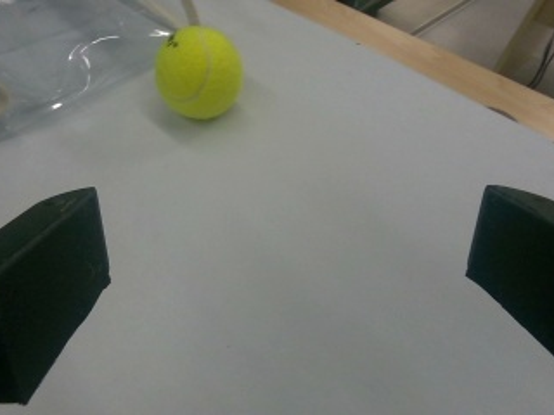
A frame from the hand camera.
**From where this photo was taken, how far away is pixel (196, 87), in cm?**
26.2 centimetres.

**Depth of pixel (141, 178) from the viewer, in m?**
0.261 metres.

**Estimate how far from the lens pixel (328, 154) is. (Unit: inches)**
11.5 inches.

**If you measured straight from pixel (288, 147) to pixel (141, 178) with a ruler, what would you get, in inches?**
4.4 inches.

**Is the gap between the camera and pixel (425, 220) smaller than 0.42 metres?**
Yep.

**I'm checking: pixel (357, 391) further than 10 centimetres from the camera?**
Yep.

